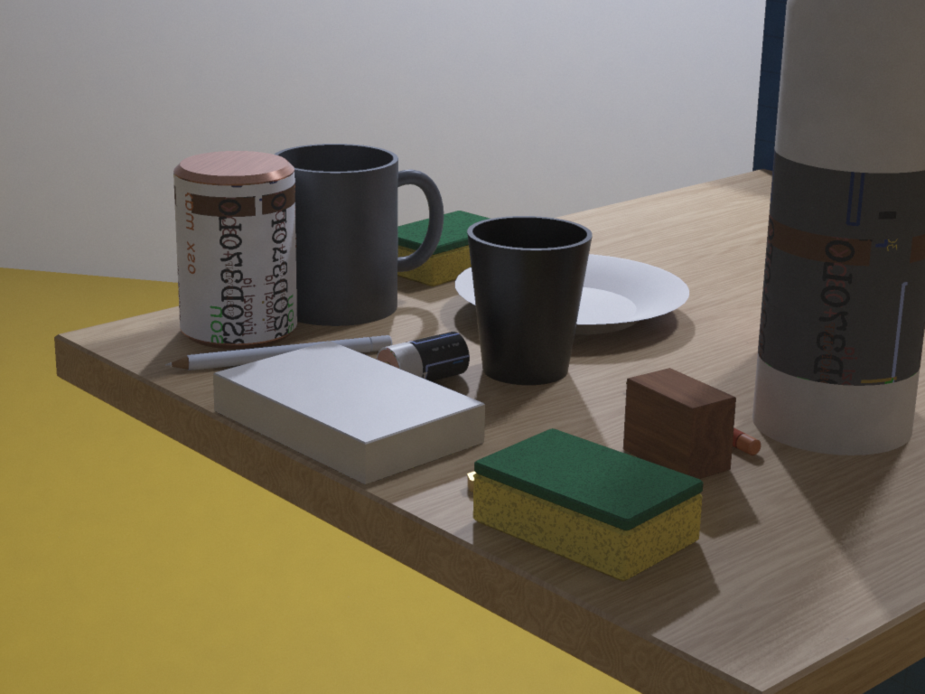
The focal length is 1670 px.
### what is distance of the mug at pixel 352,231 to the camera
Roughly 106.0 cm from the viewpoint.

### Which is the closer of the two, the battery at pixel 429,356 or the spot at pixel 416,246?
The battery at pixel 429,356 is nearer.

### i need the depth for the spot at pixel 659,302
I'd say 110.1 cm.

